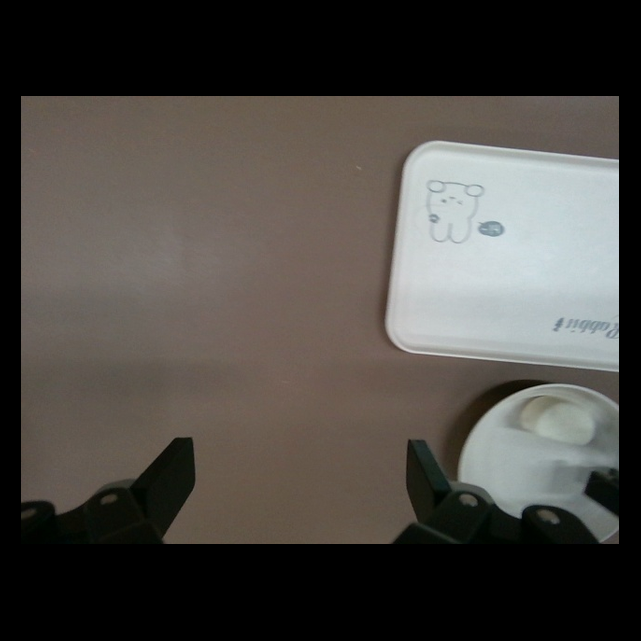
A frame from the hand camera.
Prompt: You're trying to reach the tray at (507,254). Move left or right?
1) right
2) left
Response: 1) right

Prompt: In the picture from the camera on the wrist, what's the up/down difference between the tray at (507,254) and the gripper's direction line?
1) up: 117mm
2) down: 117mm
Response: 1) up: 117mm

